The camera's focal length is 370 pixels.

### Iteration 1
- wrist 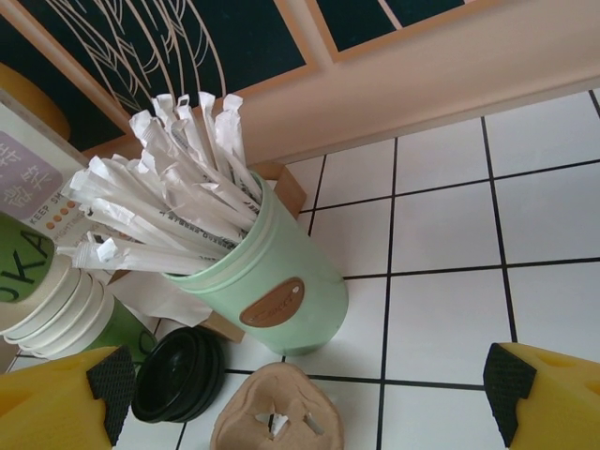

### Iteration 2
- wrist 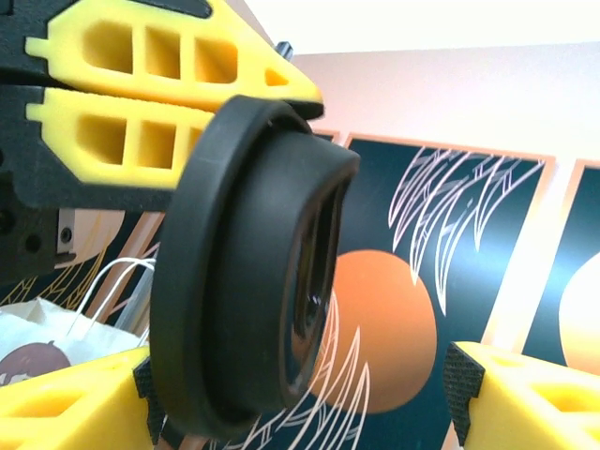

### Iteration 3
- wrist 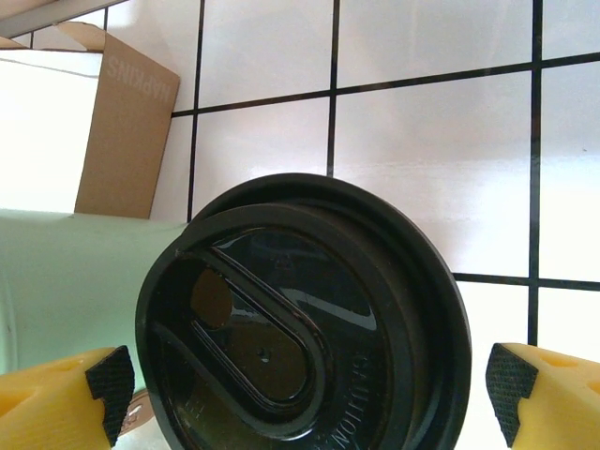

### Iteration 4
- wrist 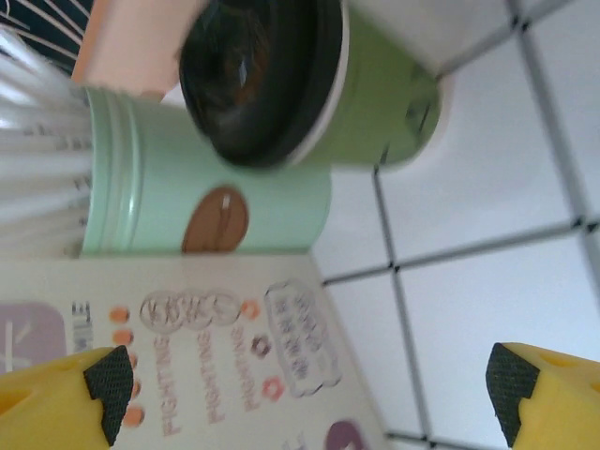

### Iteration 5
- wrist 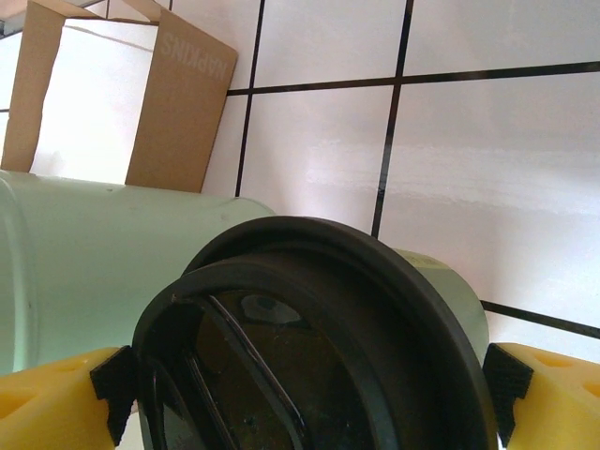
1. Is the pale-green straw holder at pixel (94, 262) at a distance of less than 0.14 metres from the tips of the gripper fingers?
Yes.
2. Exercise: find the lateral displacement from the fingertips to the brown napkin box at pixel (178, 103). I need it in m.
That's 0.076 metres left.
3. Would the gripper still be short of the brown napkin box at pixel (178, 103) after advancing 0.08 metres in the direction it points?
Yes.
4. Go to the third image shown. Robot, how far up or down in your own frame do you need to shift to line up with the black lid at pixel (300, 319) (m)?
You need 0.018 metres up.
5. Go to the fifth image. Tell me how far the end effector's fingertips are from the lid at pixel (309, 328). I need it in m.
The gap is 0.031 metres.
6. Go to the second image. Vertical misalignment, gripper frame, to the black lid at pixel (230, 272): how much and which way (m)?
Estimate: 0.035 metres up.
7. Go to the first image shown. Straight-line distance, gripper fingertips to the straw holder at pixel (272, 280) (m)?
Distance is 0.183 metres.
